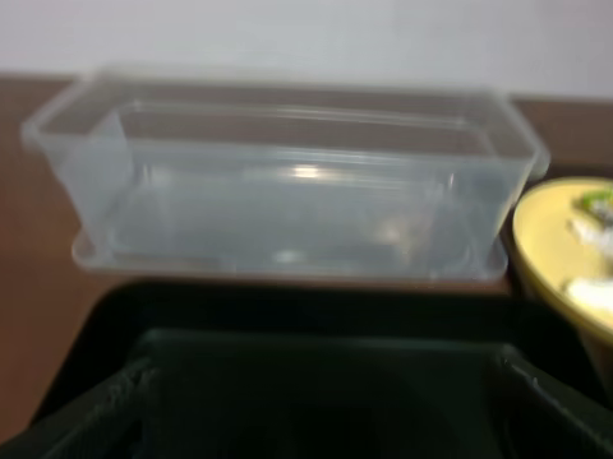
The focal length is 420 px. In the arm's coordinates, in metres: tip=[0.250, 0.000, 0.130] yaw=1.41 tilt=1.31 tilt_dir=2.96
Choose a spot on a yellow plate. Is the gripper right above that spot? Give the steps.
Yellow plate: pixel (561, 259)
Going straight down, the gripper lands: below the picture
Offset right in the picture ≈ 0.196 m
Offset up in the picture ≈ 0.179 m
Picture right, in the arm's axes = (cos(yaw), sin(yaw)) = (cos(1.41), sin(1.41)) = (0.160, 0.987)
Picture up, in the arm's axes = (-sin(yaw), cos(yaw)) = (-0.987, 0.160)
Move = offset right × picture right + offset up × picture up = 0.196 × (0.160, 0.987) + 0.179 × (-0.987, 0.160) = (-0.145, 0.222) m
Target = tip + move = (0.250, 0.000) + (-0.145, 0.222) = (0.105, 0.222) m
Length of the move = √((-0.145)² + 0.222²) = 0.265 m
Lined up (within 0.02 m)? 0.265 ≥ 0.02, so no
